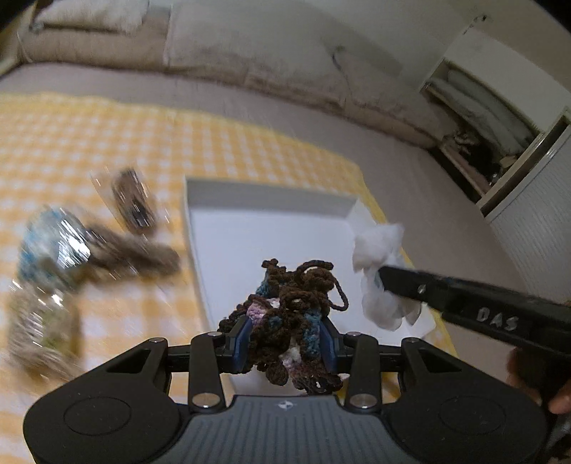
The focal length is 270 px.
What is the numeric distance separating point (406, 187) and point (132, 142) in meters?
0.790

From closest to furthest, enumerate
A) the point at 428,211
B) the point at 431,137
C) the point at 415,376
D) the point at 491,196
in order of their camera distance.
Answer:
the point at 415,376
the point at 428,211
the point at 491,196
the point at 431,137

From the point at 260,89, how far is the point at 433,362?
0.931 meters

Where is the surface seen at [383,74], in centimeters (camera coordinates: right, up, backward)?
(49.8, 95.3, -105.3)

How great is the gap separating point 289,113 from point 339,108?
311 millimetres

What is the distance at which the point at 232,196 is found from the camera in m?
0.364

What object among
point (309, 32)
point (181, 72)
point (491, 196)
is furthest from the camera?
point (491, 196)

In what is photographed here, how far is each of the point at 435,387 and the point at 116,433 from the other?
3.22 inches

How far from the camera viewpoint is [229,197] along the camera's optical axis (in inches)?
14.26

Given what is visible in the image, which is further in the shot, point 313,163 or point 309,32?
point 309,32

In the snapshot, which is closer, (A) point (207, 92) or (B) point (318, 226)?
(B) point (318, 226)

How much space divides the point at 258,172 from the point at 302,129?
32.8cm

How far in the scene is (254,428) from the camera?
2.02 inches

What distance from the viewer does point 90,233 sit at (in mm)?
211

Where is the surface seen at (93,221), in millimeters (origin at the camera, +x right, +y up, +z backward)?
(-237, 48, -263)

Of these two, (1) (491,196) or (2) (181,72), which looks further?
(1) (491,196)

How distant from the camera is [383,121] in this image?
1.046m

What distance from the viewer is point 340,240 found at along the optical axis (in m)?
0.448

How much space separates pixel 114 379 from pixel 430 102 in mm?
1958

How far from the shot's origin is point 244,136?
1.724 feet

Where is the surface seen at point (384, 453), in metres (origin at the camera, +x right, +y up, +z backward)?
(0.020, -0.040, -0.042)

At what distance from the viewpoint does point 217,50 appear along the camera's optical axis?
2.026 ft

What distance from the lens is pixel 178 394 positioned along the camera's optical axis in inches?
7.95
